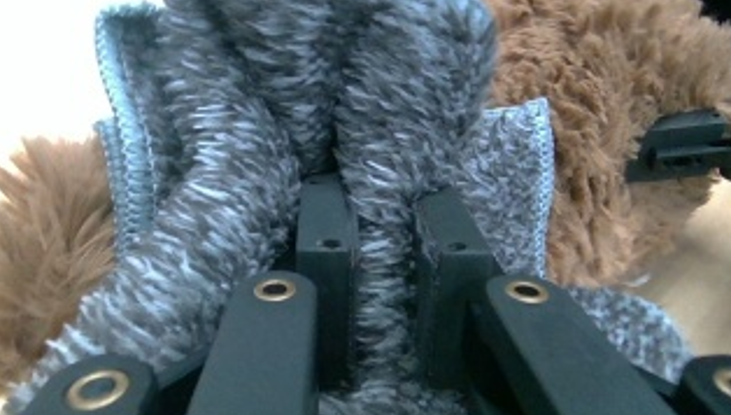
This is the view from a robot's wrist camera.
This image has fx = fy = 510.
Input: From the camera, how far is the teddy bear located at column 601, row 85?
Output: 172 mm
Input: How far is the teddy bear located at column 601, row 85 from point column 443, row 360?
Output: 126 mm
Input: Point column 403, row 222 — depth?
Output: 100 mm
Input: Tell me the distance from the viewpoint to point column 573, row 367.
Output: 62 mm
